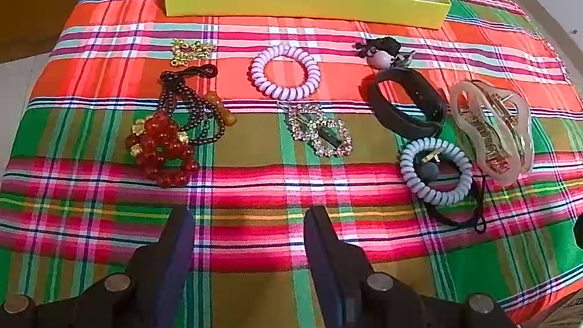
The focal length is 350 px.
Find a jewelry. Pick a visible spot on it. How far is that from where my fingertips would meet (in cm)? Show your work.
Where the fingertips would meet: at (250, 214), depth ≈ 13.1 cm
Jewelry: at (256, 72), depth ≈ 25.4 cm
Ahead = object depth - fingertip depth = 25.4 - 13.1 = 12.3 cm
Right of the fingertips ≈ 0.4 cm
Down from the fingertips ≈ -7.3 cm
Total distance = √(ahead² + right² + down²) = √(12.3² + 0.4² + (-7.3)²) = 14.3 cm
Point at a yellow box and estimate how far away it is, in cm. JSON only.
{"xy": [430, 8], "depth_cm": 30.0}
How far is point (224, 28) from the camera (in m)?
0.293
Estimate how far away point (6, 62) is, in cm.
93.9
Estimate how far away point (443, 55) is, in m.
0.296
